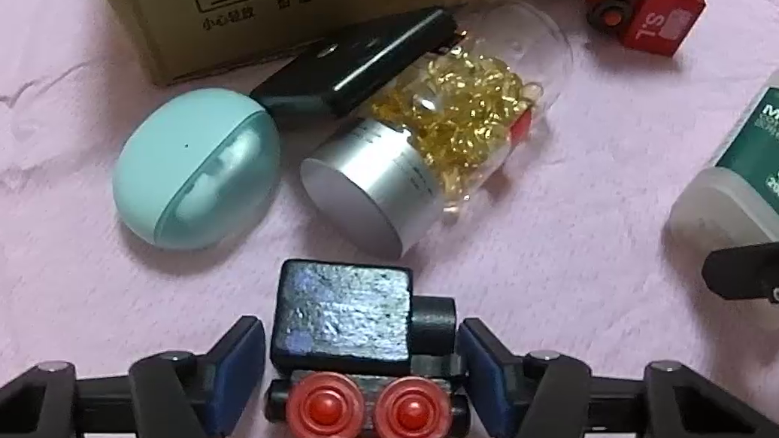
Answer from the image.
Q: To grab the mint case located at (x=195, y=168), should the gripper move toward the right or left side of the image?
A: left
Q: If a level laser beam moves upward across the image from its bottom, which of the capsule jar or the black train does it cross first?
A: the black train
